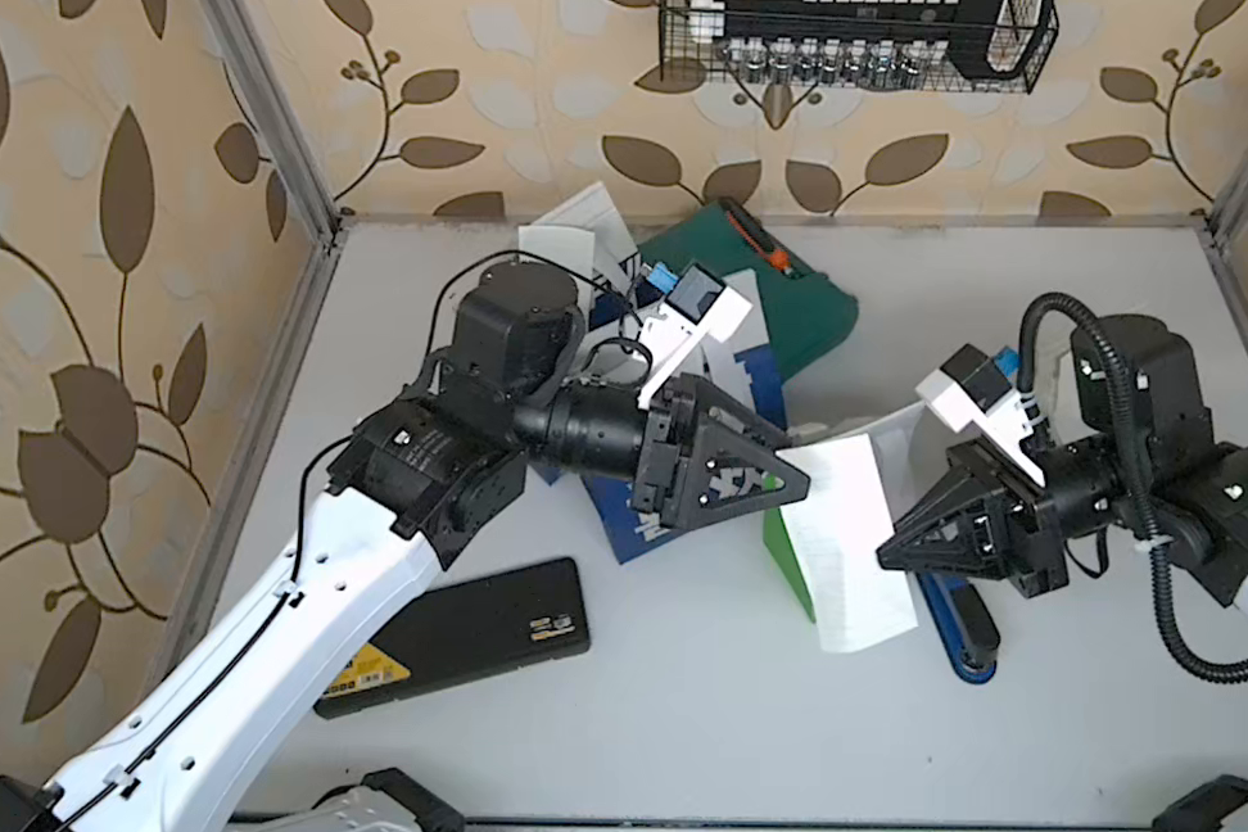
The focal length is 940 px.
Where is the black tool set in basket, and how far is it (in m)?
(991, 13), 0.849 m
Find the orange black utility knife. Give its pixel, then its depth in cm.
(735, 212), 110.2 cm
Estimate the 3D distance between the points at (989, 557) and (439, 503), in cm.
33.6
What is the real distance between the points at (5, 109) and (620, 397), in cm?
55.7
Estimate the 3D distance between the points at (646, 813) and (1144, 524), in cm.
49.6
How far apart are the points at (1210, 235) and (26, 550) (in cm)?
133.2
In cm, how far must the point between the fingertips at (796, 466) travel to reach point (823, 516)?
4.2
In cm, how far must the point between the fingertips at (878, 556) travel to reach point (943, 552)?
4.4
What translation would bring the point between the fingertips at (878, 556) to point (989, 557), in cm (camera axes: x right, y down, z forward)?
6.8, -0.2, -1.0
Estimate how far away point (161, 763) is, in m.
0.41
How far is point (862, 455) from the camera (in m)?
0.59
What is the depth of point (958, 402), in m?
0.57
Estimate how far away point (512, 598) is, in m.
0.90
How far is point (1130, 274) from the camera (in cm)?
118.5
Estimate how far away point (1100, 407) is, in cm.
58.6
